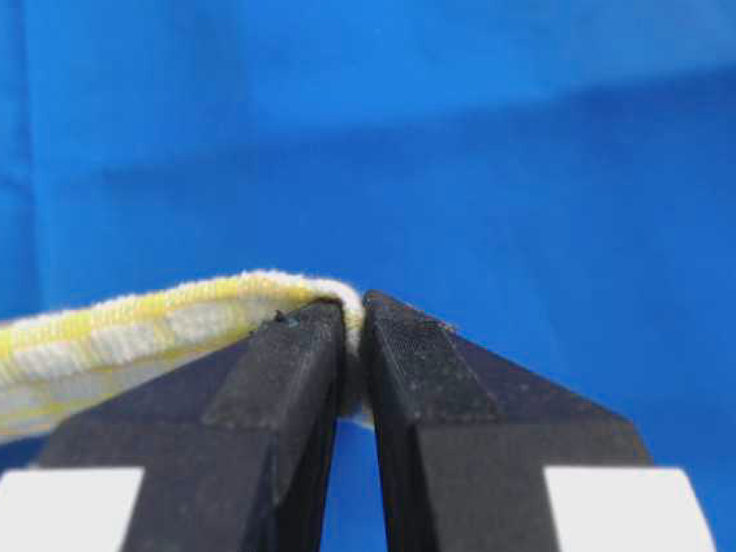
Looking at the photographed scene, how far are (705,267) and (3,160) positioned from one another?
0.241 meters

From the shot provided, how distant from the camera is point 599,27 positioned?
12.62 inches

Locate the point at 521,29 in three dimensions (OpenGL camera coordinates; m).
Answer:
(0.059, 0.094, -0.318)

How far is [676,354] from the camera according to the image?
26.7 cm

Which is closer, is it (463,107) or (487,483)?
(487,483)

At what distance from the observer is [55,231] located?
27.1 cm

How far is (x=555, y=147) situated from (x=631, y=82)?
1.69 inches

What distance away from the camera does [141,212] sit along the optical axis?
276 mm

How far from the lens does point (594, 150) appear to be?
298mm

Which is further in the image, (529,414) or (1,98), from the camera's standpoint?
(1,98)

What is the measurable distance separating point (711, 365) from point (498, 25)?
0.147m

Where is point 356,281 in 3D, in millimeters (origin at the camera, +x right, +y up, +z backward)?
(-4, -2, -271)

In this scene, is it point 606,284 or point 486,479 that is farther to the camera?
point 606,284

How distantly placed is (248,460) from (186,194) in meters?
0.204

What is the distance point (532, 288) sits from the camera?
0.899ft

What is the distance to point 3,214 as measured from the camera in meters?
0.272

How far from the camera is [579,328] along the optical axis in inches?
10.59
